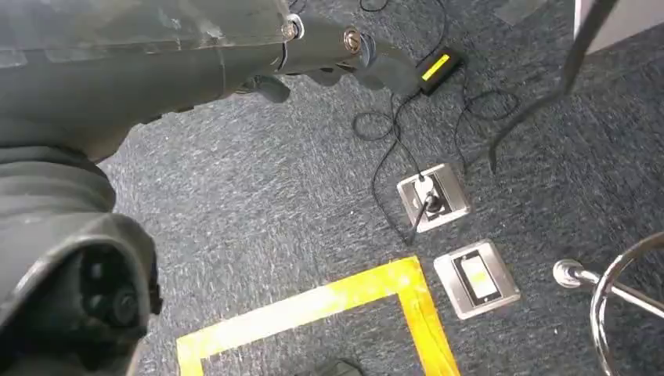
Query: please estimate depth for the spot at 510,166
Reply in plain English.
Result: From the lens, the spot at 510,166 is about 63.9 centimeters away.
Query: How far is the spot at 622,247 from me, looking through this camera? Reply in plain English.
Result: From the viewpoint of this photo, the spot at 622,247 is 54.9 centimeters away.
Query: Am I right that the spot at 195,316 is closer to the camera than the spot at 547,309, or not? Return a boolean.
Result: False
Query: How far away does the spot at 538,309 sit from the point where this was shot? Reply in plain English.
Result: From where the picture was taken, the spot at 538,309 is about 56.3 centimeters away.
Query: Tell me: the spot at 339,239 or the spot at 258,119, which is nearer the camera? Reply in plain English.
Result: Looking at the spot at 339,239 and the spot at 258,119, what sits nearer the lens is the spot at 339,239.
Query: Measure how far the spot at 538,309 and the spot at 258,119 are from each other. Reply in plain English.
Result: The straight-line distance between the spot at 538,309 and the spot at 258,119 is 73.1 centimeters.
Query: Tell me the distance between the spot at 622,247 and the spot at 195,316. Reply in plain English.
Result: The straight-line distance between the spot at 622,247 and the spot at 195,316 is 85.6 centimeters.
